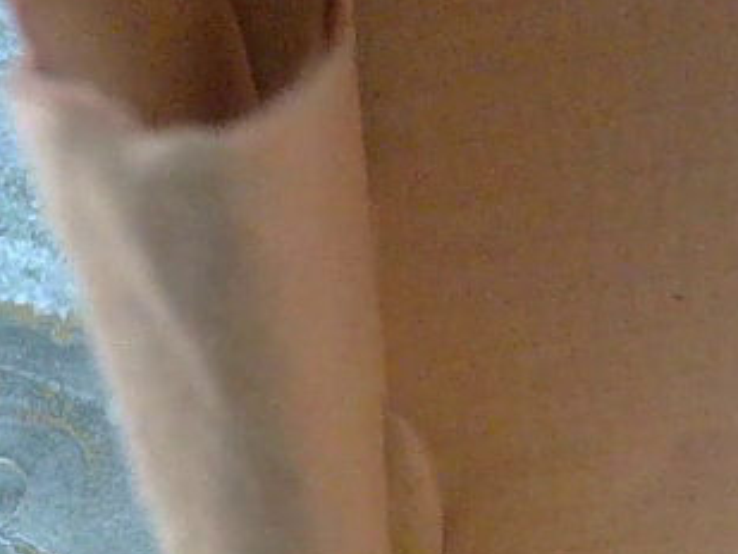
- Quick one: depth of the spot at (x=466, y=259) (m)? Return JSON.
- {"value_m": 0.110}
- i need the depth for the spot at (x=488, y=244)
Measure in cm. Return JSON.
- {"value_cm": 11.0}
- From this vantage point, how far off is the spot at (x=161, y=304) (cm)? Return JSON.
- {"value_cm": 5.0}
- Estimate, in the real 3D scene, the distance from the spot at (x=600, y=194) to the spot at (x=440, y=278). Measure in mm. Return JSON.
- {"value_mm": 21}
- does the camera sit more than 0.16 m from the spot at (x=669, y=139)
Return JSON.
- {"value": false}
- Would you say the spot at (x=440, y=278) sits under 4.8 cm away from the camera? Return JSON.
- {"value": false}
